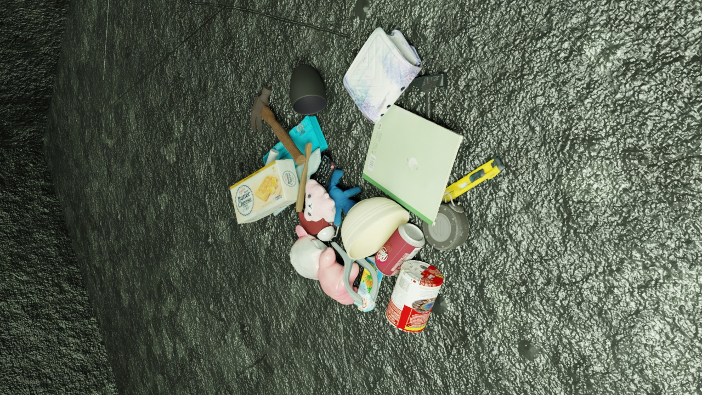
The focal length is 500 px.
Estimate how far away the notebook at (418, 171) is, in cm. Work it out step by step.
Endpoints: (431, 121), (394, 200)
True size ≈ 17.6 cm
Size in the image = √((431 - 394)² + (200 - 121)²) = 87 px
Distance from the camera = focal length × true size / size in the image = 500 × 17.6 / 87 = 101.1 cm
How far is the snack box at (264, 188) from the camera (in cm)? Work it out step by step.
Endpoints: (233, 206), (297, 177)
True size ≈ 17.7 cm
Size in the image = √((297 - 233)² + (206 - 177)²) = 70 px
Distance from the camera = focal length × true size / size in the image = 500 × 17.7 / 70 = 126.4 cm
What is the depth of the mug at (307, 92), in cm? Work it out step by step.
Endpoints: (307, 64), (307, 114)
True size ≈ 12.2 cm
Size in the image = 114 - 64 = 50 px
Distance from the camera = focal length × true size / size in the image = 500 × 12.2 / 50 = 122.0 cm
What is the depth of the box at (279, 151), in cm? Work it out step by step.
Endpoints: (265, 164), (315, 116)
True size ≈ 17.5 cm
Size in the image = √((315 - 265)² + (164 - 116)²) = 69 px
Distance from the camera = focal length × true size / size in the image = 500 × 17.5 / 69 = 126.8 cm
